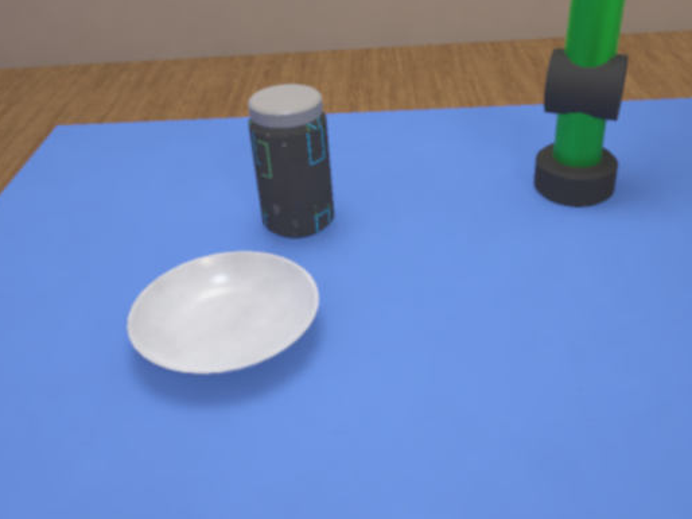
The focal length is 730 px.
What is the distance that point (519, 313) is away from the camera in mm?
540

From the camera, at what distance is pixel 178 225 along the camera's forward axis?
670mm

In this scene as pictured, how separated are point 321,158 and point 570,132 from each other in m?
0.222

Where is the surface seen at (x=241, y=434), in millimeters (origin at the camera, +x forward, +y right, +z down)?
(465, -65, 109)

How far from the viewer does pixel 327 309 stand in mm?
559

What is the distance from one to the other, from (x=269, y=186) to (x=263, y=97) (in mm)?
74

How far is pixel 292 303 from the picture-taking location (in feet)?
1.809

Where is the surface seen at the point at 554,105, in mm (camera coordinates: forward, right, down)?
(615, 180, -133)

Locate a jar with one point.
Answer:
(291, 159)

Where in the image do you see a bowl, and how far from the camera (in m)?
(222, 313), 0.557 m

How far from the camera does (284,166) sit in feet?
1.945

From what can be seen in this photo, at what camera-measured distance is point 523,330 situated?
1.719 ft

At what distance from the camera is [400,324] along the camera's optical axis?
539mm

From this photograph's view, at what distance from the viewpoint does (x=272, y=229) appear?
63.8 centimetres
